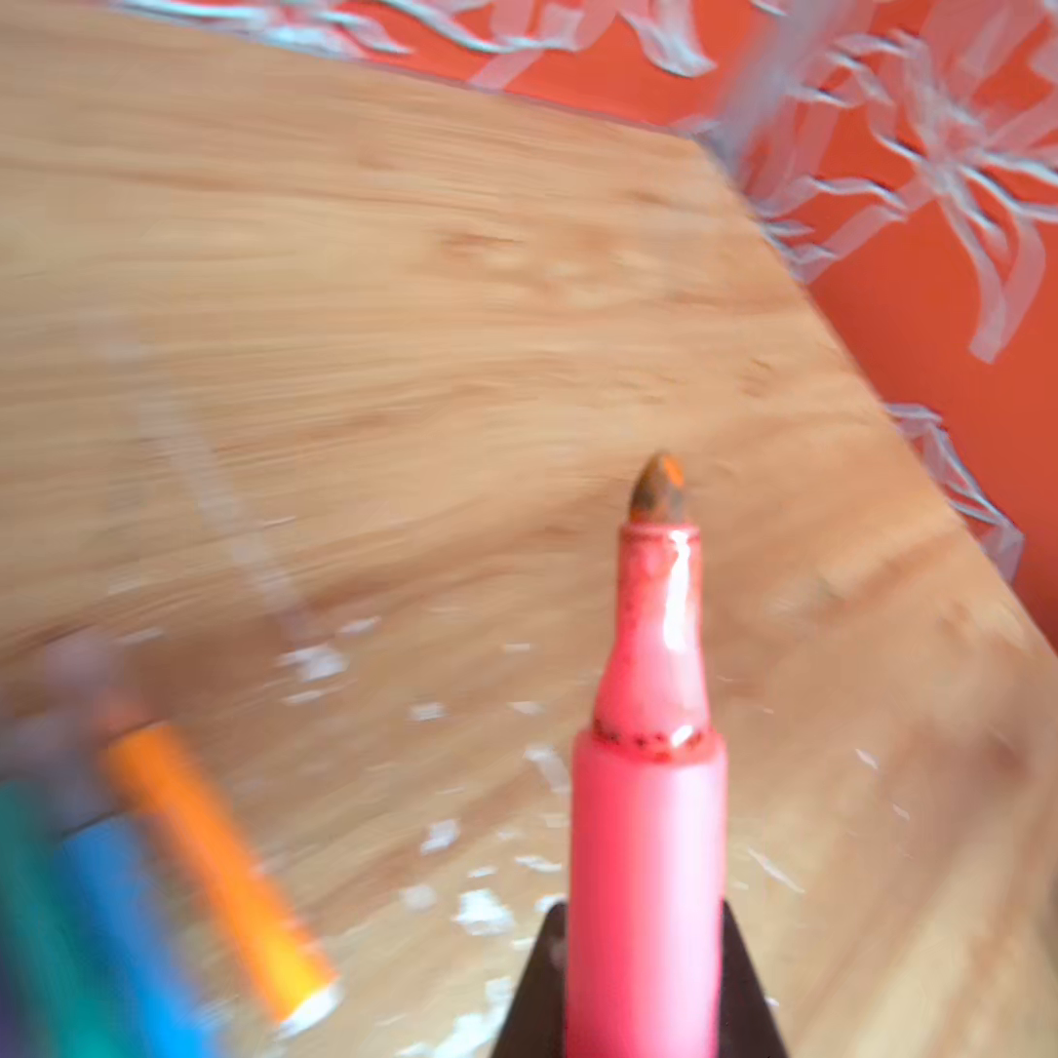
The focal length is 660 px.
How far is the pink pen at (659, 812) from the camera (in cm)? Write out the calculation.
Physical span ≈ 1.4 cm
Edges: (573, 810), (725, 815)
Span in the image = √((725 - 573)² + (815 - 810)²) = 152 px
Depth = focal length × physical span / span in the image = 660 × 1.4 / 152 = 6.1 cm
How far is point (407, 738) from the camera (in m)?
0.26
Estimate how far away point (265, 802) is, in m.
0.22
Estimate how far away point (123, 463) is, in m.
0.25
